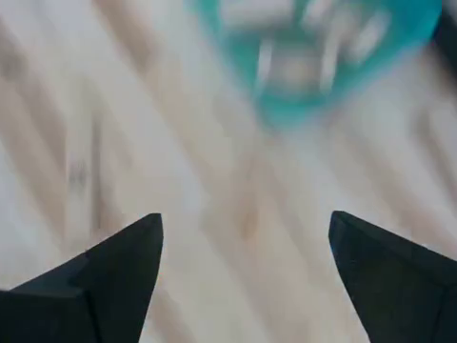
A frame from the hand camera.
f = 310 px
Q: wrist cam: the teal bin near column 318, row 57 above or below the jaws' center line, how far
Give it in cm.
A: 5.5 cm up in the tool frame.
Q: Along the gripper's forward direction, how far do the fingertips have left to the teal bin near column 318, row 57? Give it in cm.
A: Roughly 17.3 cm ahead of the tips.
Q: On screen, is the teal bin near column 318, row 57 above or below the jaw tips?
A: In the image, the teal bin near column 318, row 57 is above the jaw tips.
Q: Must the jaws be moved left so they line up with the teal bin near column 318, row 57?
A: Nope.
